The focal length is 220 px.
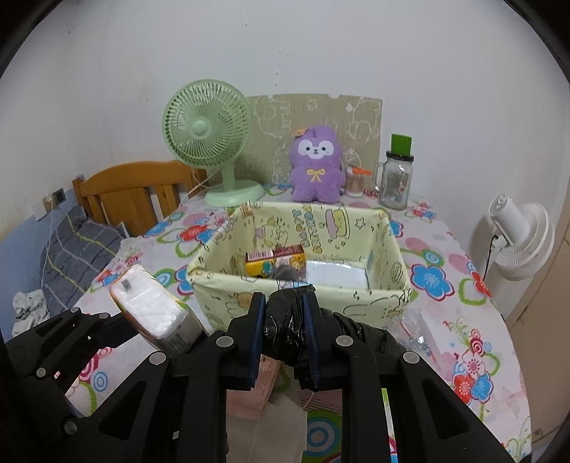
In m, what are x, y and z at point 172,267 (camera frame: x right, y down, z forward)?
(-0.191, 0.040, 0.344)

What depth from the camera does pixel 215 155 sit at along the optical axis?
0.446 m

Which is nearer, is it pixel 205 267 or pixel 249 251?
pixel 205 267

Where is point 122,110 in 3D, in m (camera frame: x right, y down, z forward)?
(-0.651, -0.543, 0.585)

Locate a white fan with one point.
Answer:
(520, 235)

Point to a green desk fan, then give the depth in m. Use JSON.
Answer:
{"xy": [205, 130], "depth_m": 0.399}

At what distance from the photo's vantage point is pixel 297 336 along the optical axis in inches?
3.98

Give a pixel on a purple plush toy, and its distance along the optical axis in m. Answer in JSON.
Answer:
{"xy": [315, 165], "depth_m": 0.507}

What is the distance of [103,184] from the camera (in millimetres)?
772

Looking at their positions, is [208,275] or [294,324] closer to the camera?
[294,324]

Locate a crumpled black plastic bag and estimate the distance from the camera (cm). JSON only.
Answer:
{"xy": [285, 328], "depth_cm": 10.3}

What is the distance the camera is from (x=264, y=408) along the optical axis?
14.3 cm

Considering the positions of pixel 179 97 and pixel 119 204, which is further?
pixel 119 204

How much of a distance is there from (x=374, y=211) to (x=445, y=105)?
534mm

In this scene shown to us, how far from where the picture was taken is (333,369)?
2.64 inches

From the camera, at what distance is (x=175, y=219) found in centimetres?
50.1

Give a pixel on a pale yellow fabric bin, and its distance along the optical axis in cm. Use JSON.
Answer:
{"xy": [356, 299], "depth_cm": 15.4}

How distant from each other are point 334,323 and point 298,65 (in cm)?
65.3

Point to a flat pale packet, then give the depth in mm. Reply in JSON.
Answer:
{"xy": [335, 272], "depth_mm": 303}

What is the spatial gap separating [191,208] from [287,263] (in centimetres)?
40.5

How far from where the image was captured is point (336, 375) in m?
0.064

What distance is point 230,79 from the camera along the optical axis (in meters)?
0.511

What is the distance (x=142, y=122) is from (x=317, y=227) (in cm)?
79.4
